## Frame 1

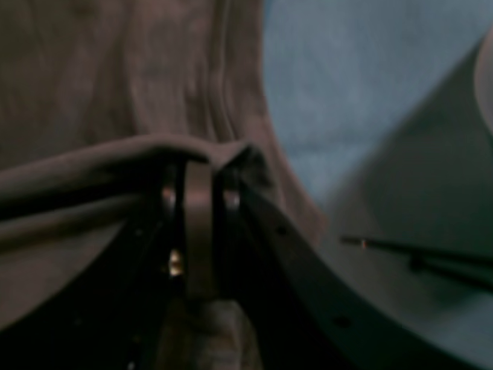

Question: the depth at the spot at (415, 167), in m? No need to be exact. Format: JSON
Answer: {"answer_m": 0.17}

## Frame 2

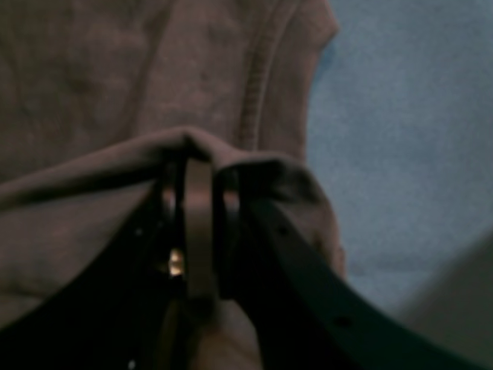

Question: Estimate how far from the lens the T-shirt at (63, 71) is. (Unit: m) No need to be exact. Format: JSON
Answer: {"answer_m": 0.15}

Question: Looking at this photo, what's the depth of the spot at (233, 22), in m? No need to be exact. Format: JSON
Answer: {"answer_m": 0.15}

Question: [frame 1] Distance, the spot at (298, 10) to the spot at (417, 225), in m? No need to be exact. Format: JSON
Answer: {"answer_m": 0.12}

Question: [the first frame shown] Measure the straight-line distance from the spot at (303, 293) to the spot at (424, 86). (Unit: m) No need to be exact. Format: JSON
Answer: {"answer_m": 0.15}

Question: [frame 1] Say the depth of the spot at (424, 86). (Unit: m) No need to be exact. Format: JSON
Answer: {"answer_m": 0.17}

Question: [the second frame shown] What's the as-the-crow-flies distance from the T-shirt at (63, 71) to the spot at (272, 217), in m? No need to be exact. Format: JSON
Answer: {"answer_m": 0.13}

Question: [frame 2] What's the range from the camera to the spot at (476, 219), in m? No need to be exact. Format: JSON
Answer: {"answer_m": 0.14}

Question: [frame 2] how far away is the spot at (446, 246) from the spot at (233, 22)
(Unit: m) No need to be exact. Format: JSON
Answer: {"answer_m": 0.13}

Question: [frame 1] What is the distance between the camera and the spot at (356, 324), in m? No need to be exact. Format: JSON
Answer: {"answer_m": 0.06}

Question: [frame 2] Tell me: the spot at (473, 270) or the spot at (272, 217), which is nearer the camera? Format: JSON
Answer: {"answer": "spot at (272, 217)"}

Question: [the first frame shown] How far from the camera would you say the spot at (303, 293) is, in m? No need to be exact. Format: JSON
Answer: {"answer_m": 0.06}

